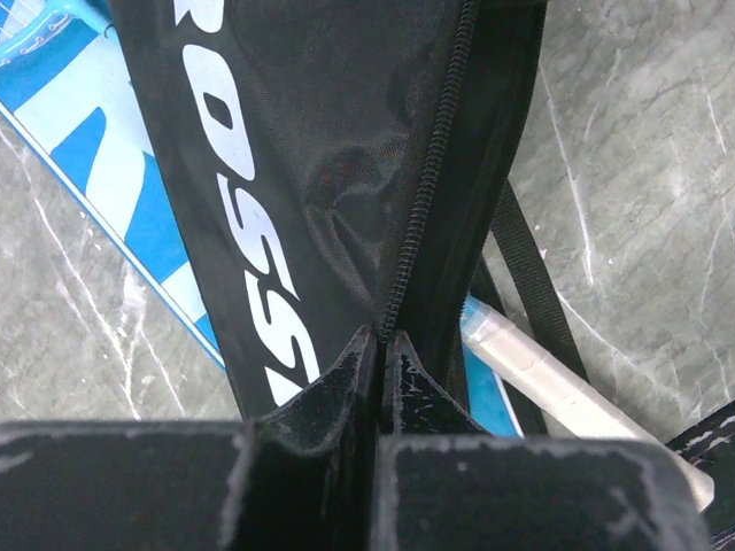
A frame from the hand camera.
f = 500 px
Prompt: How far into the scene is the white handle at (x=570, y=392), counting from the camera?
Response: 246 millimetres.

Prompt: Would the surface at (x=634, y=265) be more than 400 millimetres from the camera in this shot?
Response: No.

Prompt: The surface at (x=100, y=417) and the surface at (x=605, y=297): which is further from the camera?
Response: The surface at (x=100, y=417).

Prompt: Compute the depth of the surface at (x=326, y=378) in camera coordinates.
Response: 102 millimetres.

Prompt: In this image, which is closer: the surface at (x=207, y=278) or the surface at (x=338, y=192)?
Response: The surface at (x=338, y=192).

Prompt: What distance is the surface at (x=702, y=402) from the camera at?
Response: 263 millimetres.

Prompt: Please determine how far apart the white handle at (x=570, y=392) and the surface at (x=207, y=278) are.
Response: 198 millimetres.

